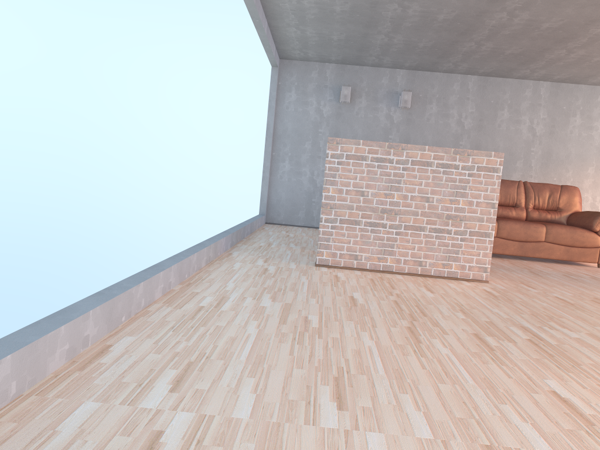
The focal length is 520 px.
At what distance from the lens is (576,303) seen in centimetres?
370

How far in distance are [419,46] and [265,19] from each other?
6.45ft

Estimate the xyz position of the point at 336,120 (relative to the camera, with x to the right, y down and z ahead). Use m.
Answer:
(0.54, -1.57, 7.78)

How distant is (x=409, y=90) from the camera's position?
24.7 feet

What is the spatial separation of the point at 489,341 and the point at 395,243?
1804mm

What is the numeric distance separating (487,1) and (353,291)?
3.13 metres

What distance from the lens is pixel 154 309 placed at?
2.52 meters

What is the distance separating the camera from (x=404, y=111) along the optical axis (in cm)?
773

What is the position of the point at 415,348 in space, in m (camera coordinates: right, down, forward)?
(0.50, 0.54, 2.26)

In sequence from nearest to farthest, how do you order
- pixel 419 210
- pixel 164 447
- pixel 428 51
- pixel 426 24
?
1. pixel 164 447
2. pixel 419 210
3. pixel 426 24
4. pixel 428 51

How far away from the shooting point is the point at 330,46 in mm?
6780

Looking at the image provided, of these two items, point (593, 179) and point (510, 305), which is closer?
point (510, 305)

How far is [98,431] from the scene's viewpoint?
132 centimetres

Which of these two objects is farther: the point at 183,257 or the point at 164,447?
the point at 183,257

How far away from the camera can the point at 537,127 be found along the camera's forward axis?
767cm

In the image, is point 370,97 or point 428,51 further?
point 370,97

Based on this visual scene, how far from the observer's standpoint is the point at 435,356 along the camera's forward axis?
2.18 m

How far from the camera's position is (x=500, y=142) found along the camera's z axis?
303 inches

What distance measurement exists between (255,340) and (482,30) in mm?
4758

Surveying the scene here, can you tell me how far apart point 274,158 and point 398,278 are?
4.21 metres

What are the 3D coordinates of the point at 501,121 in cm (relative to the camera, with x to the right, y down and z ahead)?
(297, -153, 768)

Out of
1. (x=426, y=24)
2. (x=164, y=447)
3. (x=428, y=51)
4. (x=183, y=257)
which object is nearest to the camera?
(x=164, y=447)

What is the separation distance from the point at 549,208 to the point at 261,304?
5.28m
